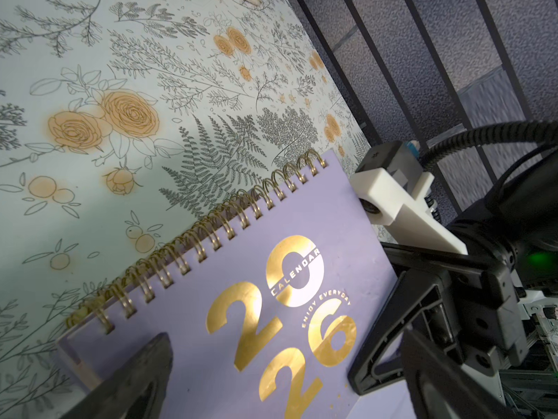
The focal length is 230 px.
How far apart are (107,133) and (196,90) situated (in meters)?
0.106

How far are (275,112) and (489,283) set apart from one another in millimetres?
293

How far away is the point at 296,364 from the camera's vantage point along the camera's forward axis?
12.5cm

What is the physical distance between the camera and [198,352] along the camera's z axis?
10.2 cm

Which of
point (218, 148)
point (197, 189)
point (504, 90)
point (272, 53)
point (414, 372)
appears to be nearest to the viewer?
point (414, 372)

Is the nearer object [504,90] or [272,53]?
[272,53]

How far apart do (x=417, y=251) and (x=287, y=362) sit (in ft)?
0.370

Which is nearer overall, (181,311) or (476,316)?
(181,311)

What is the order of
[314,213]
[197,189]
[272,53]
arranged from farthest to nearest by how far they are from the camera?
[272,53]
[197,189]
[314,213]

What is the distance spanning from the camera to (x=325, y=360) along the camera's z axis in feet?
0.437

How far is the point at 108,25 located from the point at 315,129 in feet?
0.959

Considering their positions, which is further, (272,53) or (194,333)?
(272,53)

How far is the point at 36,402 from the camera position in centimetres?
11.3

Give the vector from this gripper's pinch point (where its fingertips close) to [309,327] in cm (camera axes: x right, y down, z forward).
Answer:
(1.4, 1.0, 3.2)

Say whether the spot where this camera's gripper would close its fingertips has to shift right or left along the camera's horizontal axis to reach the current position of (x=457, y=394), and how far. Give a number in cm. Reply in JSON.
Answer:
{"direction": "right", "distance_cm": 4.7}

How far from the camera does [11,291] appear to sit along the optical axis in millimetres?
119

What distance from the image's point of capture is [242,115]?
0.283 metres

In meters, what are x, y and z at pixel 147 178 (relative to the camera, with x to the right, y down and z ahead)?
(-0.100, -0.022, 0.181)

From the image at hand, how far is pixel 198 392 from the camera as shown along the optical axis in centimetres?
10.1

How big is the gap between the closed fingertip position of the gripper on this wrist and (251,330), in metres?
0.022

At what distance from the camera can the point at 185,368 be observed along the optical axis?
0.099m

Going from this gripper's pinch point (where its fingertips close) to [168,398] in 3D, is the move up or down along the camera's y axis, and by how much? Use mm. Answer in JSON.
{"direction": "down", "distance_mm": 21}

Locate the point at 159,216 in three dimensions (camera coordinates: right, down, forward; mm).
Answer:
(-89, 5, 178)

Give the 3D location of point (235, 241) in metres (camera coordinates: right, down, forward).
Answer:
(-0.020, 0.014, 0.109)

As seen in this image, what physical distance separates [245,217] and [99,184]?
0.116 m

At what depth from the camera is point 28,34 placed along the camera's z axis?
159 millimetres

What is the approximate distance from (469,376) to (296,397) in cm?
8.8
